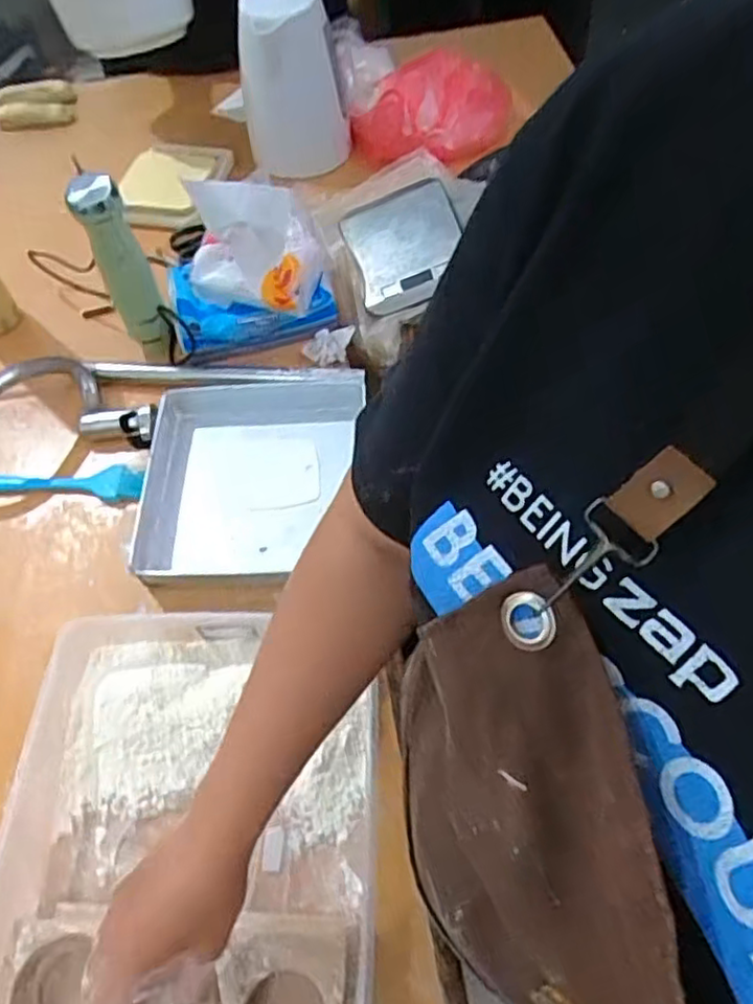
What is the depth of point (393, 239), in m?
0.855
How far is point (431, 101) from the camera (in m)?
1.017
